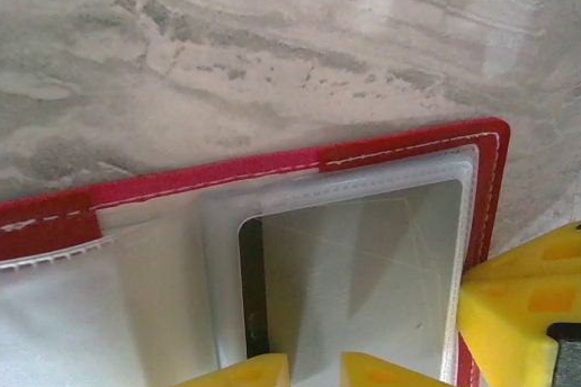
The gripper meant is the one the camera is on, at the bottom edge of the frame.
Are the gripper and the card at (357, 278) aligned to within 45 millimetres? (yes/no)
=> yes
